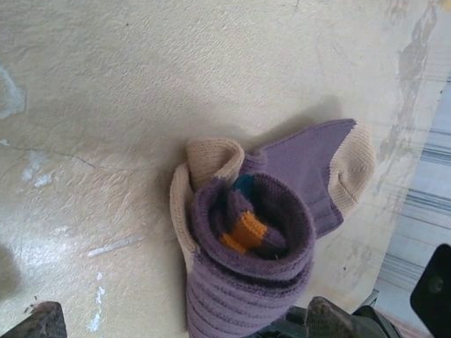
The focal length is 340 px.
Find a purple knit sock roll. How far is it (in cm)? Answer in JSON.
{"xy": [240, 291], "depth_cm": 12.4}
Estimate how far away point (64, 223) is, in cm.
10.7
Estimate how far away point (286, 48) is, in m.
0.163
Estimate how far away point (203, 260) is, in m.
0.125
